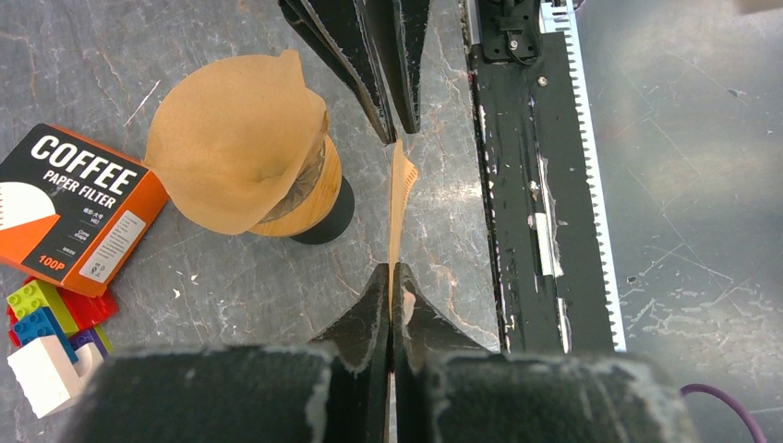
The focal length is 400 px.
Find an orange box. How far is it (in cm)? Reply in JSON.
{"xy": [82, 197], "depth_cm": 38.9}
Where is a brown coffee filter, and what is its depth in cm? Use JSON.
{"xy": [240, 124], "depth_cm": 27.4}
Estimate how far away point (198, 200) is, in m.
0.24
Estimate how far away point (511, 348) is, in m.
0.43
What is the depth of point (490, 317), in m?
0.43
